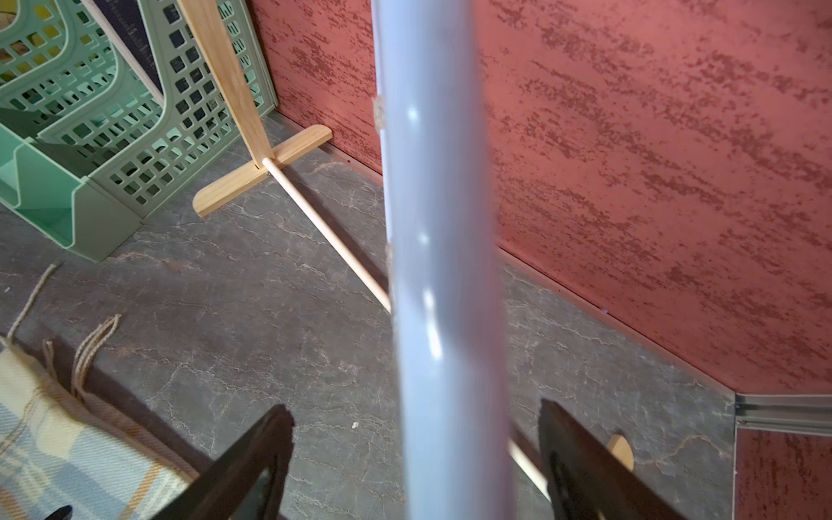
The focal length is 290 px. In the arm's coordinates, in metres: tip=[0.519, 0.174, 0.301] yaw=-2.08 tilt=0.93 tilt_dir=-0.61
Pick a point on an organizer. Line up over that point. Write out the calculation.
Organizer: at (137, 147)
Spot straight below the gripper: (379, 413)
Offset right in the image: about -0.299 m
Offset up in the image: about 0.253 m
Image right, in the arm's axes = (cos(yaw), sin(yaw)) = (cos(-2.08), sin(-2.08)) = (-0.487, -0.873)
Image up, in the arm's axes = (-sin(yaw), cos(yaw)) = (0.873, -0.487)
Move = offset right * image right + offset up * image up = -0.299 * (-0.487, -0.873) + 0.253 * (0.873, -0.487) = (0.366, 0.138) m
New position = tip + move = (0.519, 0.174) + (0.366, 0.138) = (0.885, 0.312) m
Distance to move = sqrt(0.366^2 + 0.138^2) = 0.391 m
Lined up already (within 0.02 m)? 0.391 >= 0.02, so no
